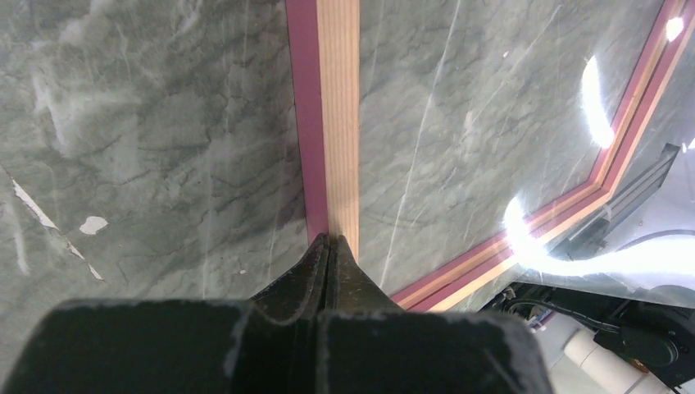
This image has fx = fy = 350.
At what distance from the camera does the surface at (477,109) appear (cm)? 19.7 cm
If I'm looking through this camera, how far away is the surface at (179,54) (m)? 0.103 m
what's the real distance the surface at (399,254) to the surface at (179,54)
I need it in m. 0.162 m
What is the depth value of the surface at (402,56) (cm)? 15.0 cm
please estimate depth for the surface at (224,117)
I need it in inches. 4.7 in
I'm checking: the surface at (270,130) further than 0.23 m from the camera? nope
